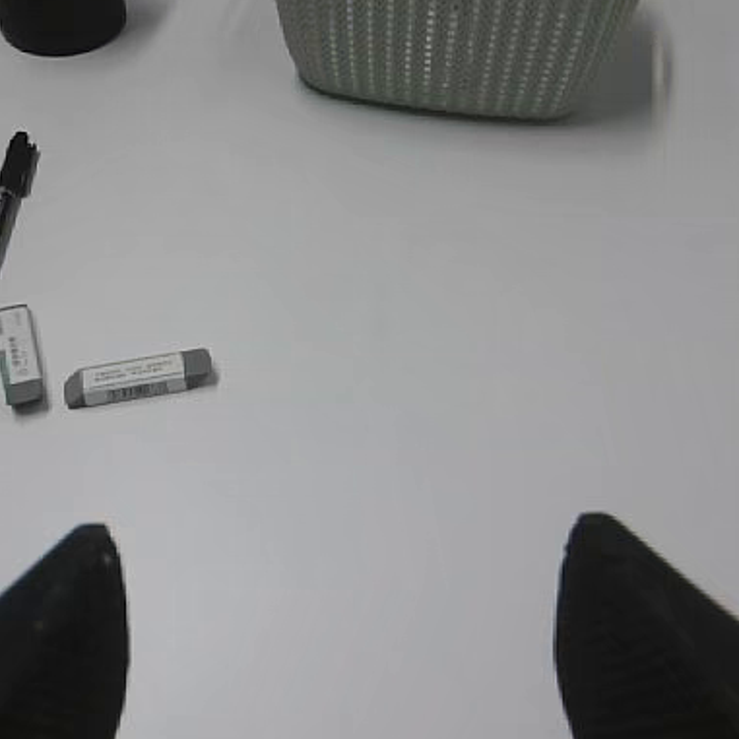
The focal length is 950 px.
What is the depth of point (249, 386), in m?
0.417
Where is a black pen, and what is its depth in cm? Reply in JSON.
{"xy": [18, 161], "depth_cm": 49.2}
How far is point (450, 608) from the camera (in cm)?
35.7
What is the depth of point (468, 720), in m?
0.333
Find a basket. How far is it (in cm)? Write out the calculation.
Position in the image: (462, 41)
Edges: (288, 44), (611, 44)
Apparent span = 611 − 288 = 323 px
Actual span ≈ 17.3 cm
Distance from the camera = focal length × actual span ÷ apparent span = 950 × 17.3 ÷ 323 = 50.9 cm
